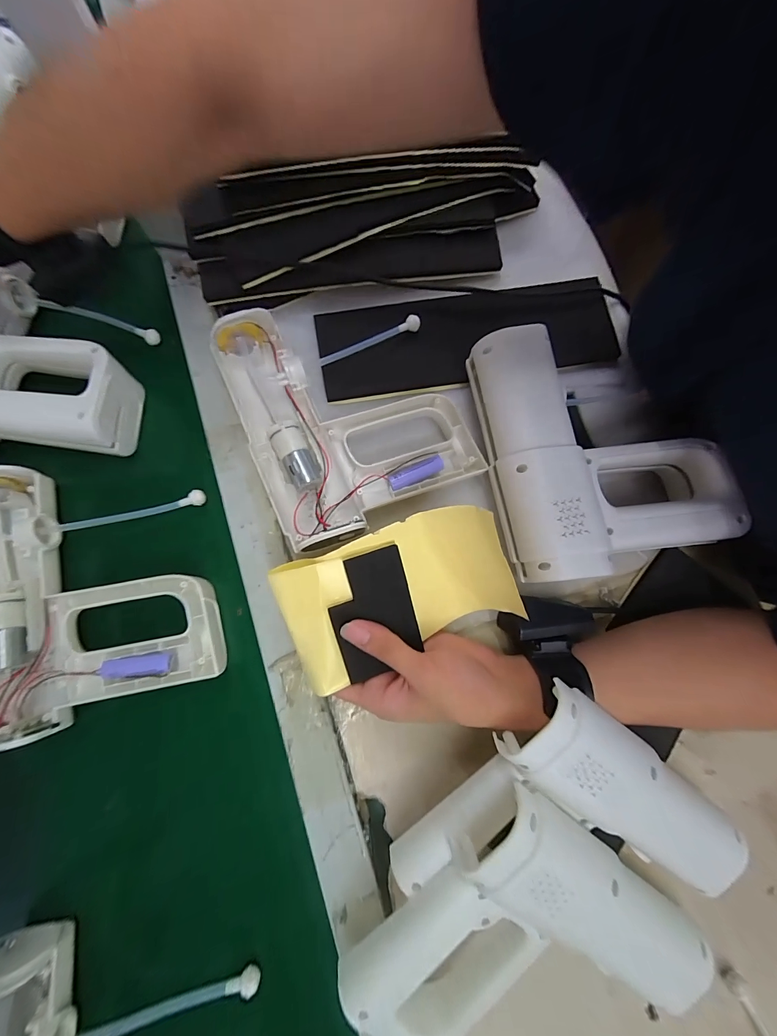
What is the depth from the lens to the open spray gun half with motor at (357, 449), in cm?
33.0
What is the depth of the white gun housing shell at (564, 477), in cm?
31.5
